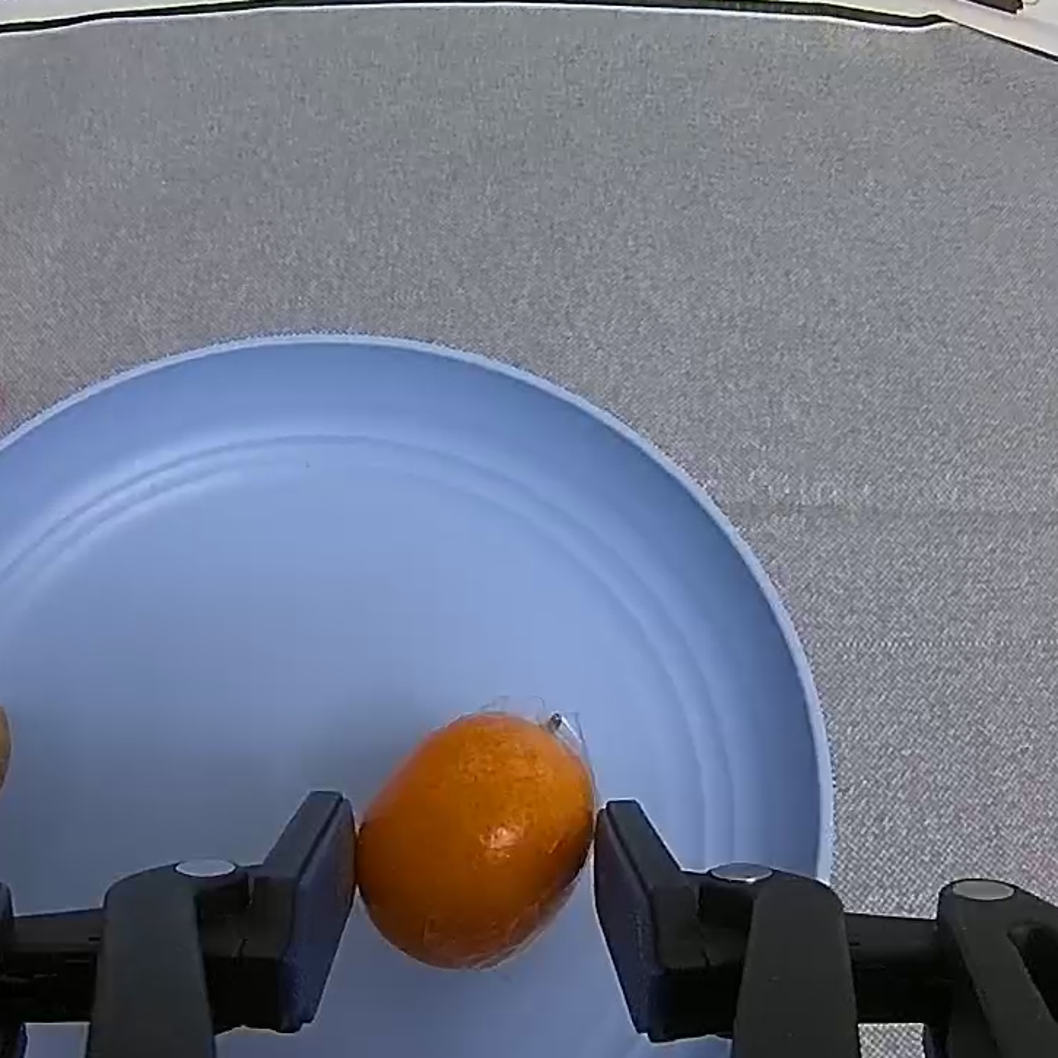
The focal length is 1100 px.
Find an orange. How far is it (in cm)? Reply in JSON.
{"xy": [473, 842], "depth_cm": 13.5}
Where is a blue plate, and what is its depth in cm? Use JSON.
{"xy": [247, 566], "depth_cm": 23.5}
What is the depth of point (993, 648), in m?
0.231
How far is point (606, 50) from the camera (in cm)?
33.3
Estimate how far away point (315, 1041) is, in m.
0.187
